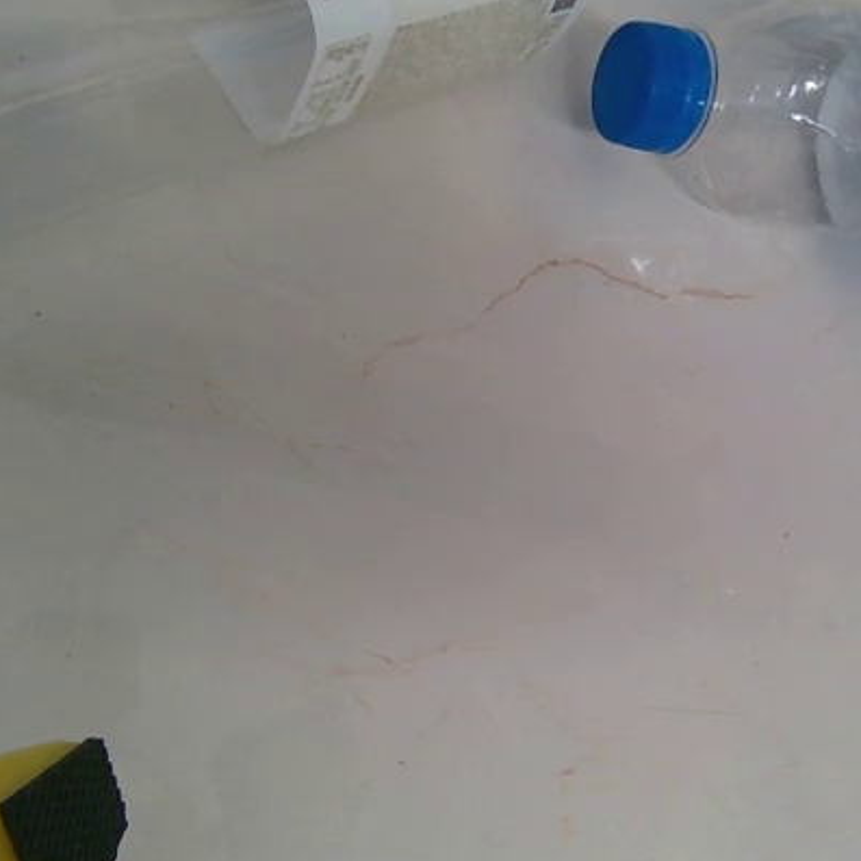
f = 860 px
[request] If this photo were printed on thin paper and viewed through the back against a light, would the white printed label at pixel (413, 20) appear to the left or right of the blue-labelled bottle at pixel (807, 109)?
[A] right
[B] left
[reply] [A] right
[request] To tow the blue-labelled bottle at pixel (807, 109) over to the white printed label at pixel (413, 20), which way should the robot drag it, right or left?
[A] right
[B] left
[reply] [B] left
